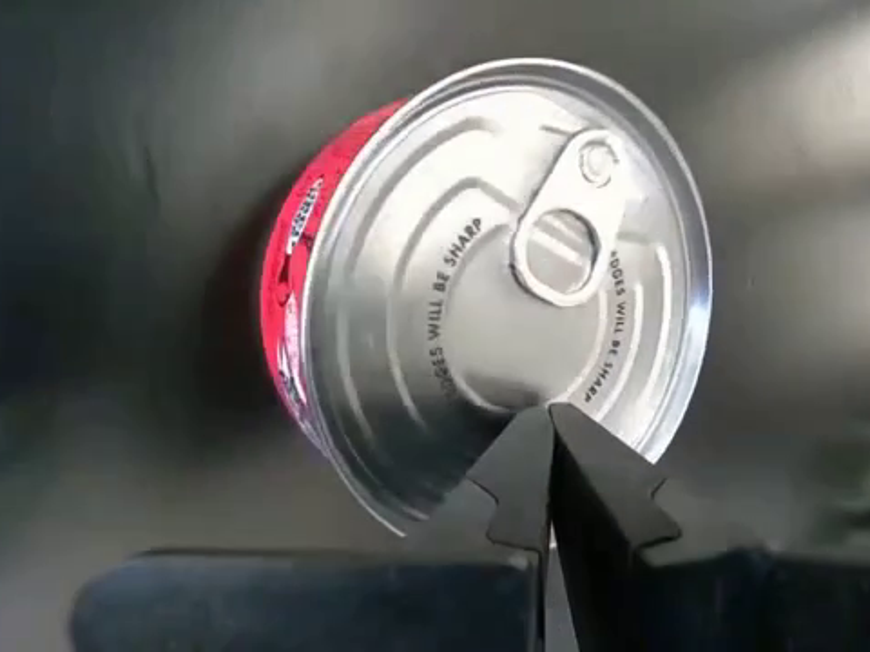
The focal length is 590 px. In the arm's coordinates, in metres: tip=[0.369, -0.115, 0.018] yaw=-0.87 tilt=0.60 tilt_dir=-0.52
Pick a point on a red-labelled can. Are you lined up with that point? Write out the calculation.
Red-labelled can: at (486, 297)
Spot straight below the gripper: (473, 397)
Gap right in the image ≈ -0.012 m (measured in the arm's xy plane; from this camera angle, the point appears right of the landing spot)
Gap up in the image ≈ 0.026 m
Image right, in the arm's axes = (cos(yaw), sin(yaw)) = (cos(-0.87), sin(-0.87)) = (0.645, -0.764)
Image up, in the arm's axes = (-sin(yaw), cos(yaw)) = (0.764, 0.645)
Move = gap right · image right + gap up · image up = -0.012 · (0.645, -0.764) + 0.026 · (0.764, 0.645) = (0.012, 0.026) m
Target = tip + move = (0.369, -0.115) + (0.012, 0.026) = (0.381, -0.089) m
Length of the move = √(0.012² + 0.026²) = 0.029 m
Lined up (within 0.02 m)? 0.029 ≥ 0.02, so no
